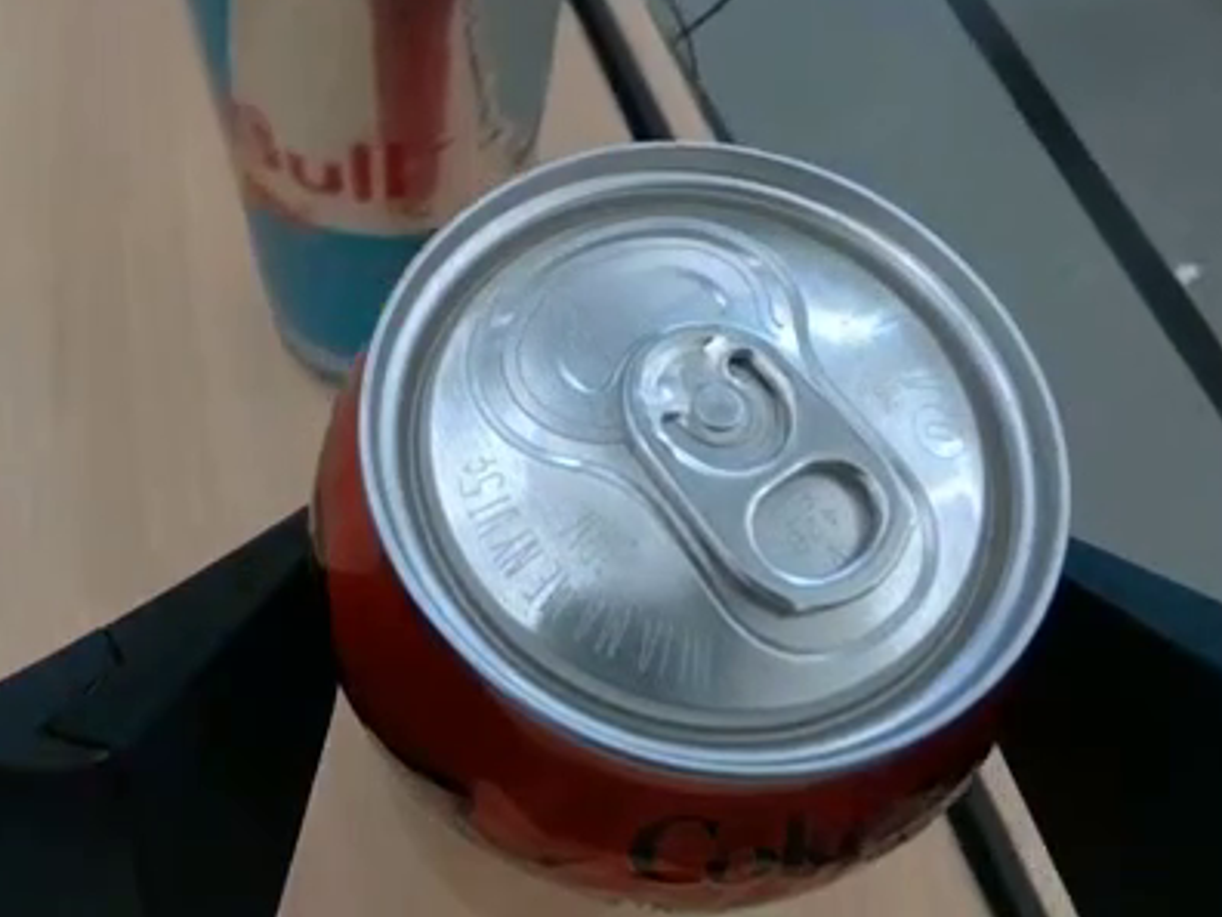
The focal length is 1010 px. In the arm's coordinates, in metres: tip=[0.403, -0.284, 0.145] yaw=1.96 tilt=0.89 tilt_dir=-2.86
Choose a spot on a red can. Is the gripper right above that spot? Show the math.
Red can: at (705, 520)
Where the gripper would land: (665, 540)
Offset right in the picture ≈ -0.006 m, after correcting for the viewing angle (in raw pixels, the point is right of the landing spot)
Offset up in the picture ≈ -0.012 m
Picture right, in the arm's axes = (cos(yaw), sin(yaw)) = (cos(1.96), sin(1.96)) = (-0.379, 0.925)
Picture up, in the arm's axes = (-sin(yaw), cos(yaw)) = (-0.925, -0.379)
Move = offset right × picture right + offset up × picture up = -0.006 × (-0.379, 0.925) + (-0.012) × (-0.925, -0.379) = (0.013, -0.001) m
New position = tip + move = (0.403, -0.284) + (0.013, -0.001) = (0.416, -0.285) m
Length of the move = √(0.013² + (-0.001)²) = 0.013 m
Lined up (within 0.02 m)? 0.013 < 0.02, so yes
